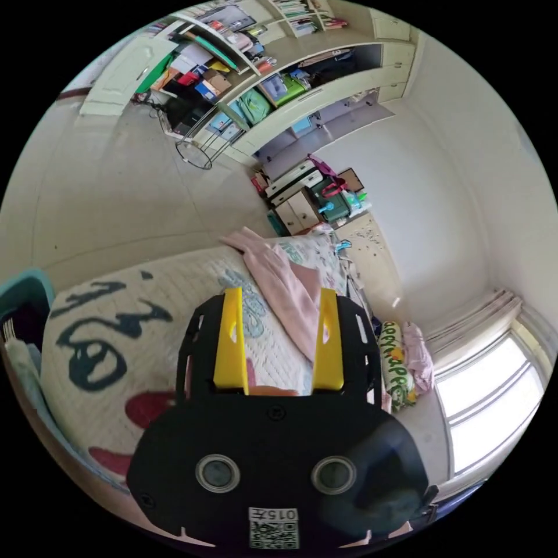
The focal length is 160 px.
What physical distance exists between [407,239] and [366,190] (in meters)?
1.287

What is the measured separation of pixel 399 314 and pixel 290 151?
4249mm

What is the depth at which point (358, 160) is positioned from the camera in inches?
95.80

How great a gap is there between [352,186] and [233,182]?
2208 mm

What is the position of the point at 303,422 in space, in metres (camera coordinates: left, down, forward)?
(-0.008, 0.046, 0.043)

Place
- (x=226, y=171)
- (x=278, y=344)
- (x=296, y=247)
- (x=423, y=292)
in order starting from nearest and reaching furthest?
(x=278, y=344) → (x=296, y=247) → (x=226, y=171) → (x=423, y=292)

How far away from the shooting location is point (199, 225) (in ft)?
4.105

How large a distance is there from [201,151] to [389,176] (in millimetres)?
3352

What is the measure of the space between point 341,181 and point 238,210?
188.8 cm

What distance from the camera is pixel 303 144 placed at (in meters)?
2.656

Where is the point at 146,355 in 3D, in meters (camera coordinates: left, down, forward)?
(0.109, 0.058, 0.100)

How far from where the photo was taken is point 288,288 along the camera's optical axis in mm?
315

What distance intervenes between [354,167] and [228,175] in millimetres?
2375

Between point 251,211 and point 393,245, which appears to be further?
point 393,245

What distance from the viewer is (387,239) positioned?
109.56 inches

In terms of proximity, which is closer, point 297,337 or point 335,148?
point 297,337

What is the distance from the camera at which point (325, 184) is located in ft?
8.156

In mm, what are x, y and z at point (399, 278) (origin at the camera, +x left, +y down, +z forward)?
(-2515, -130, 2888)

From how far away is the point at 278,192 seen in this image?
263.8cm

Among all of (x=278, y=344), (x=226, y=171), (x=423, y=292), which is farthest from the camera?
(x=423, y=292)

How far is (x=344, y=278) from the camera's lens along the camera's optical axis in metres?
1.909

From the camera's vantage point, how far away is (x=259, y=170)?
3.170 meters

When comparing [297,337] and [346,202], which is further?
[346,202]
